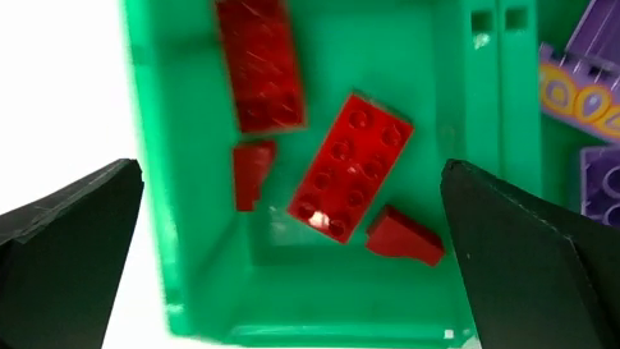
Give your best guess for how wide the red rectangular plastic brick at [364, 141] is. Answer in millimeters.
Just about 30 millimeters.
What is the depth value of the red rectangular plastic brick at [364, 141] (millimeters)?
The camera is 219 millimeters from the red rectangular plastic brick at [364, 141].
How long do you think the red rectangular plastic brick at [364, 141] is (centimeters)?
6.2 centimeters, roughly.
